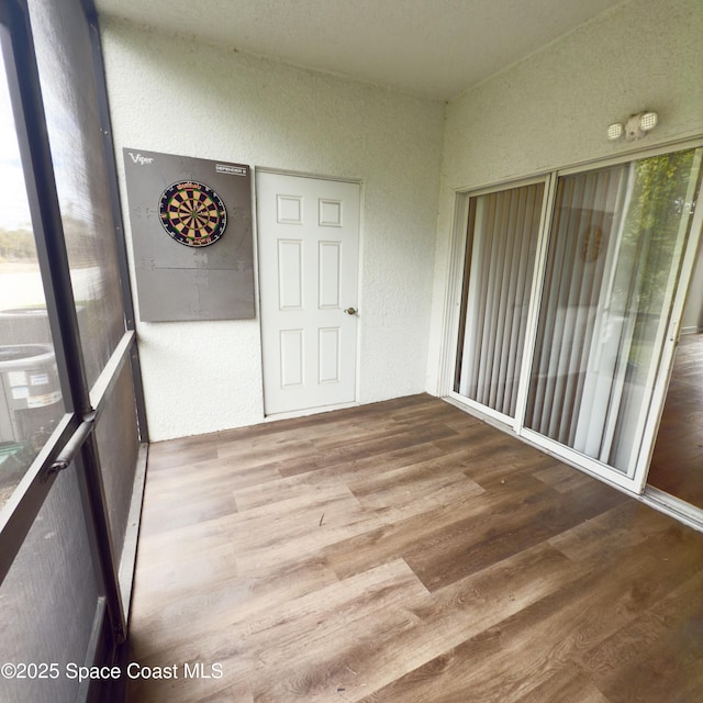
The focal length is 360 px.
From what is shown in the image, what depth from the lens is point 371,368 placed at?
3543 millimetres

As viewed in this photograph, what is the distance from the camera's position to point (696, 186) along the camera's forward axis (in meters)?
1.86

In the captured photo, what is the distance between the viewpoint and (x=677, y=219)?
76.1 inches

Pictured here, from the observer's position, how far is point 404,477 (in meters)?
2.36

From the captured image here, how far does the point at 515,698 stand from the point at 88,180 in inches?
108

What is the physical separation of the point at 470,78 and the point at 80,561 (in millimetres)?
3809

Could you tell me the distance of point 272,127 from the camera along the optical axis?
271cm

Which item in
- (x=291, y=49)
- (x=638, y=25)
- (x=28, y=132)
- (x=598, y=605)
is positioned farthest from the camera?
(x=291, y=49)

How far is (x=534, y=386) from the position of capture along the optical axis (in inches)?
110

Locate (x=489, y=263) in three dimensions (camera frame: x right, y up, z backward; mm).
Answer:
(1237, 793, -3197)

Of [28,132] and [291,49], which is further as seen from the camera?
[291,49]

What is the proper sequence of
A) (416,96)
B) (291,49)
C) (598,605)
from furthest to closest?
1. (416,96)
2. (291,49)
3. (598,605)

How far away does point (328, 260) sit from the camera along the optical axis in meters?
3.13

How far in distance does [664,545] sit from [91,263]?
312cm

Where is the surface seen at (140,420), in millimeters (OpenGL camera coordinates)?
(-1602, -520, -2699)

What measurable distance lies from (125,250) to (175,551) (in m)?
1.95

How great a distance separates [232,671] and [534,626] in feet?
3.72

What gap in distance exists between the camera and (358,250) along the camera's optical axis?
324 cm

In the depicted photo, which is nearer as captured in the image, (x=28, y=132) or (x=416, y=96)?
(x=28, y=132)

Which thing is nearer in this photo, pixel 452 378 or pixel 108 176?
pixel 108 176

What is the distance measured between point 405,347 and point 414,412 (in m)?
0.68

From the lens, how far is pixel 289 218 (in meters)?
2.92

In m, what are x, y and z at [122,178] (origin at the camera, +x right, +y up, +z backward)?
(-1.53, 1.16, -2.38)
